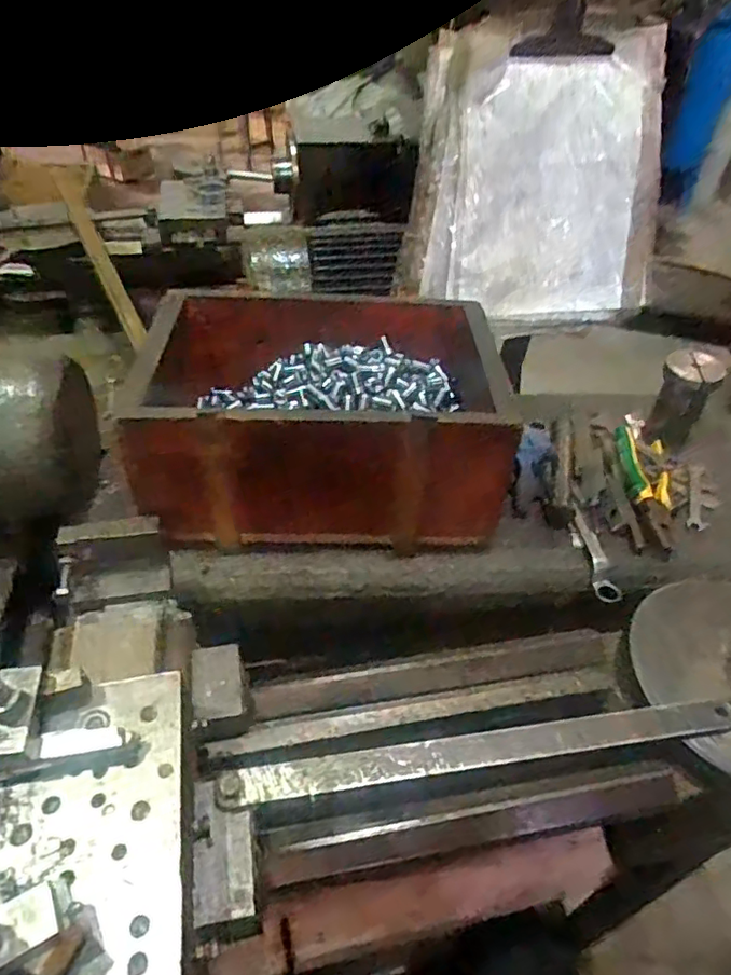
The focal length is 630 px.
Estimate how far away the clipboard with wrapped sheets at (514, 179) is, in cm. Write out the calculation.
Edge pixels: (502, 23), (502, 337)
True size ≈ 36.7 cm
Size in pixels = 337 − 23 = 314 px
Depth = focal length × true size ÷ size in pixels = 630 × 36.7 ÷ 314 = 73.6 cm
